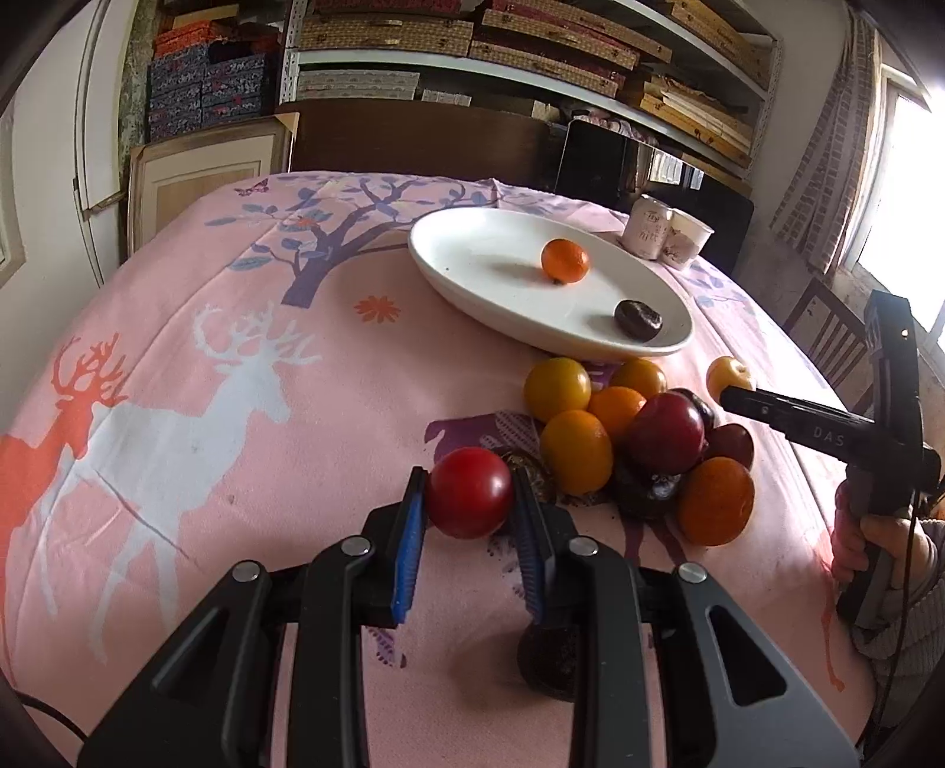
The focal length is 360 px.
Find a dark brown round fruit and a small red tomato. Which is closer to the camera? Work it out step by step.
Dark brown round fruit: pixel (730, 441), depth ≈ 17.0 cm
Small red tomato: pixel (471, 484), depth ≈ 10.2 cm
Compare the depths: 10.2 < 17.0
Answer: small red tomato
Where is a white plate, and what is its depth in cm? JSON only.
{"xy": [480, 257], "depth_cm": 32.3}
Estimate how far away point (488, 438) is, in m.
0.187
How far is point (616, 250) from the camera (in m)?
0.365
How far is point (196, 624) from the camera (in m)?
0.044
